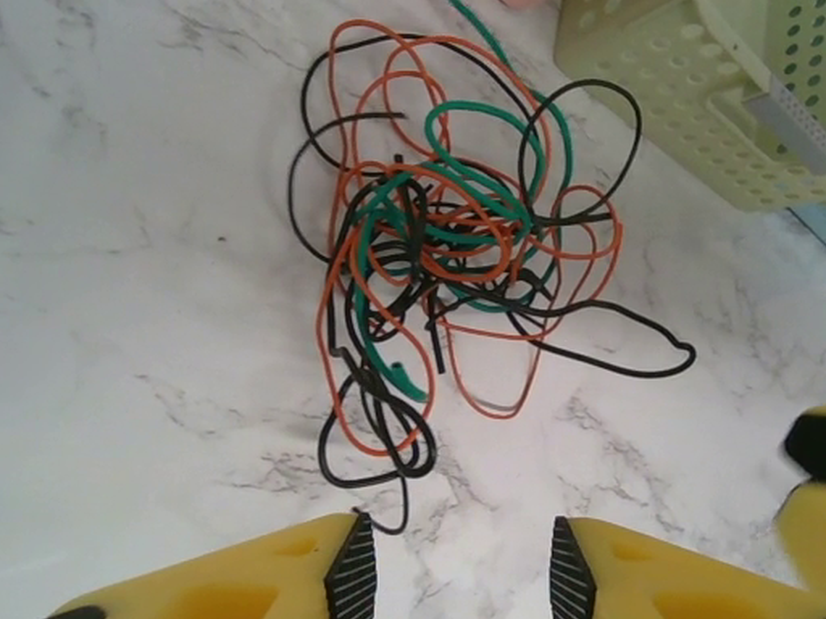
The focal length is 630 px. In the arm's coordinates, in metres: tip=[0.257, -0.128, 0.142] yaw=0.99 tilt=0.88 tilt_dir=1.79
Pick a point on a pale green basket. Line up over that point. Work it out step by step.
Pale green basket: pixel (757, 68)
Going straight down, the gripper lands at: (194, 470)
Error right in the image ≈ 0.196 m
Error up in the image ≈ 0.164 m
Image right, in the arm's axes = (cos(yaw), sin(yaw)) = (cos(0.99), sin(0.99)) = (0.549, 0.836)
Image up, in the arm's axes = (-sin(yaw), cos(yaw)) = (-0.836, 0.549)
Move = error right × image right + error up × image up = 0.196 × (0.549, 0.836) + 0.164 × (-0.836, 0.549) = (-0.029, 0.254) m
New position = tip + move = (0.257, -0.128) + (-0.029, 0.254) = (0.228, 0.126) m
Length of the move = √((-0.029)² + 0.254²) = 0.256 m
Lined up to begin with (within 0.02 m)? 0.256 ≥ 0.02, so no
